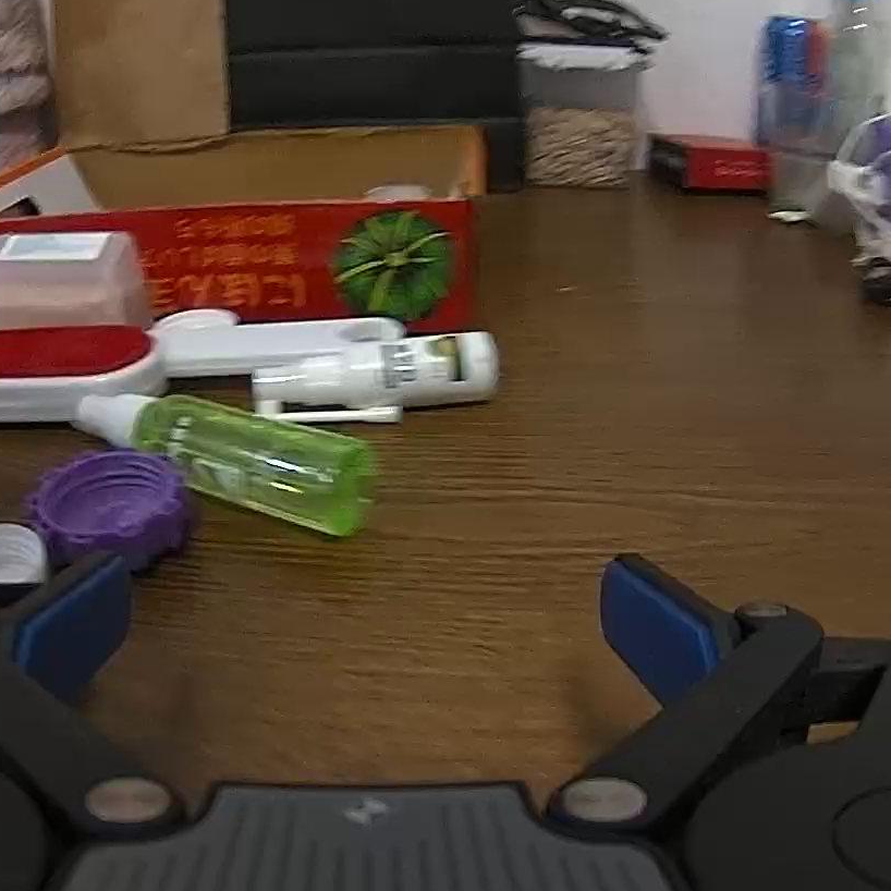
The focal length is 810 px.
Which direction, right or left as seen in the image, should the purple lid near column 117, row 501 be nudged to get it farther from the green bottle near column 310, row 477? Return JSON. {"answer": "left"}
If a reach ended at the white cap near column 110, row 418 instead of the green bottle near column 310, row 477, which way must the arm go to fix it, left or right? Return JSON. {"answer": "right"}
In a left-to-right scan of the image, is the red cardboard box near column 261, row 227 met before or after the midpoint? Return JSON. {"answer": "before"}
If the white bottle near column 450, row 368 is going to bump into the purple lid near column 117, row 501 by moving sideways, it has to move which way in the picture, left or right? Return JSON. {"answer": "left"}
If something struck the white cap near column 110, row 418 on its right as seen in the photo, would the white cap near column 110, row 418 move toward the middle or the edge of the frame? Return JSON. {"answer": "the edge"}
